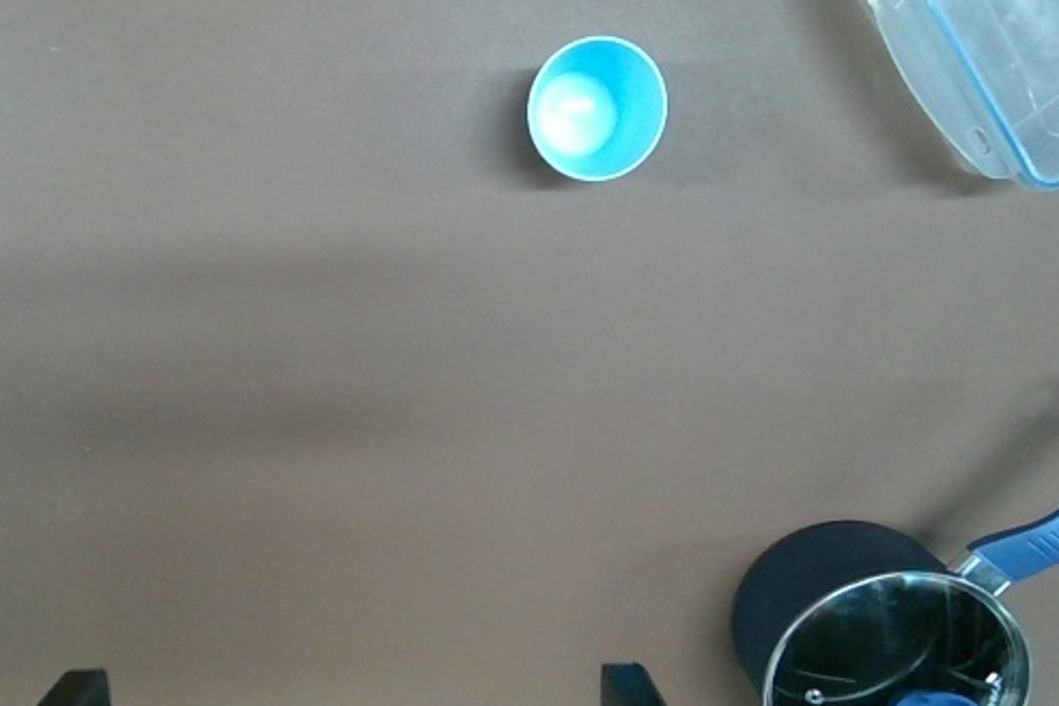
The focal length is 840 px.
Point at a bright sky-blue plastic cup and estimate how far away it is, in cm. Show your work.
Position in the image: (597, 100)
Opposite edges: (597, 37), (597, 179)
Apparent size = 179 − 37 = 142 px
True size ≈ 8.2 cm
Distance from the camera = focal length × true size / apparent size = 840 × 8.2 / 142 = 48.5 cm
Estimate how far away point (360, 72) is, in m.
0.54
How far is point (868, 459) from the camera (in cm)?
58.9
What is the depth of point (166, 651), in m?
0.65
